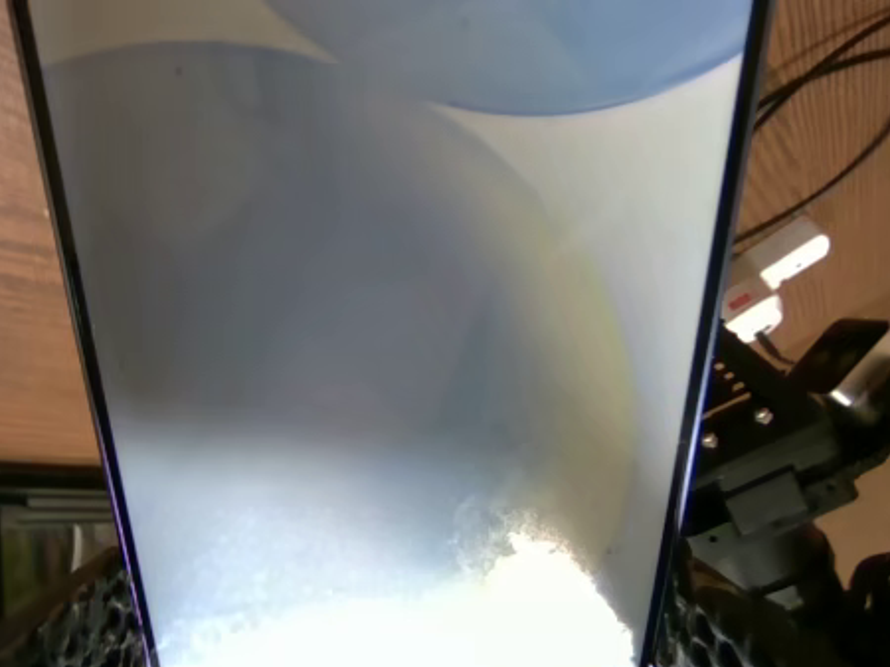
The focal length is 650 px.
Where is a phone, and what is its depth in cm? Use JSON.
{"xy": [392, 194], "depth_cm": 6.7}
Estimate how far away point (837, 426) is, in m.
0.266
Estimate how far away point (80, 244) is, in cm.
7.0
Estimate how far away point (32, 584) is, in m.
0.419
